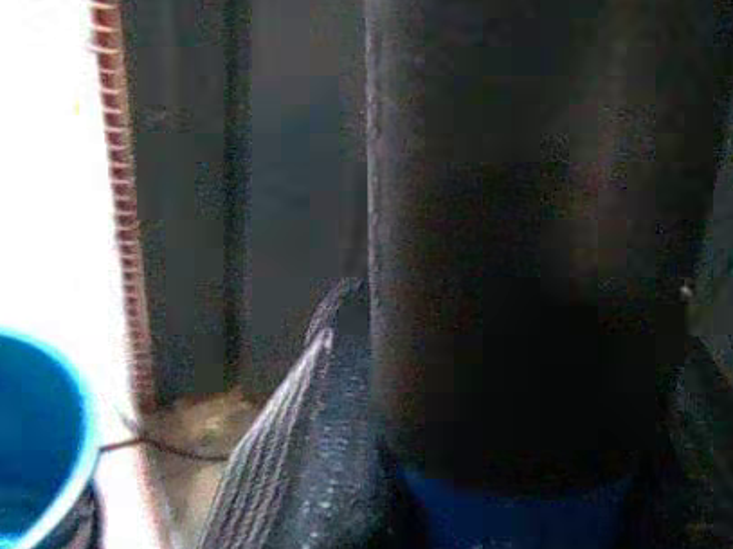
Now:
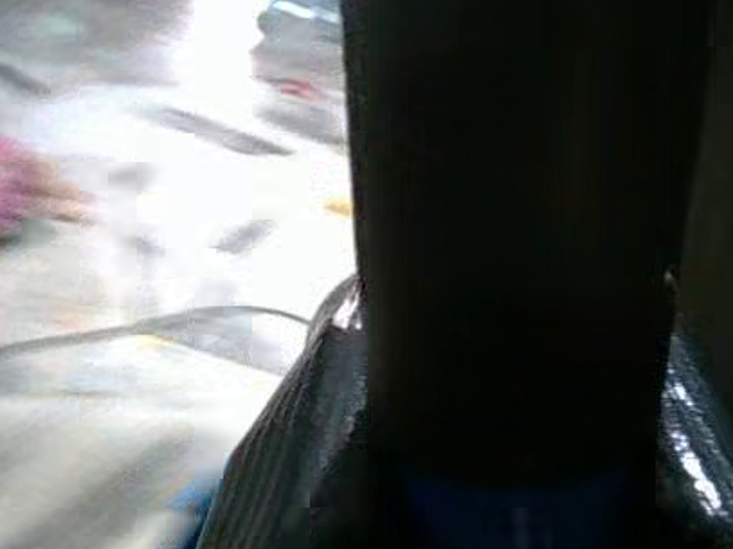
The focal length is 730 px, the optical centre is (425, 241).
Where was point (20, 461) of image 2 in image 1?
out of view
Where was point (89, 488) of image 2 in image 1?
out of view
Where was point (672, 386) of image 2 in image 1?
on the gripper
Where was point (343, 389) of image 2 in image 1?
on the gripper
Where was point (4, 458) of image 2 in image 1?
out of view
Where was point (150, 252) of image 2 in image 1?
out of view
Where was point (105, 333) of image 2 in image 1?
out of view
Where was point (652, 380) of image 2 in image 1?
on the gripper
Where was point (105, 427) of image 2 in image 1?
out of view
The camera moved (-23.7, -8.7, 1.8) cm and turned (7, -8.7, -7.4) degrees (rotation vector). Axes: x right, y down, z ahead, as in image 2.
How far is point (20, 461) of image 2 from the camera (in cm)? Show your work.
Match in image 1: out of view, so can't triangulate
Estimated depth ≈ 87.7 cm
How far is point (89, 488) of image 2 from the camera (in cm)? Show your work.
Match in image 1: out of view, so can't triangulate
Estimated depth ≈ 86.8 cm
